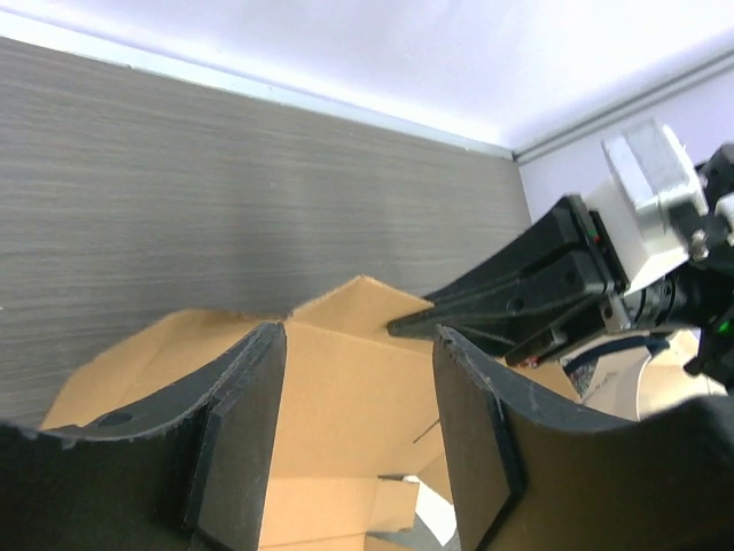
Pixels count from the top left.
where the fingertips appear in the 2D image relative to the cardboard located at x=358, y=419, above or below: above
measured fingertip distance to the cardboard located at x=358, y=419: 25 cm
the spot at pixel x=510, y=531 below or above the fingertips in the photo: below
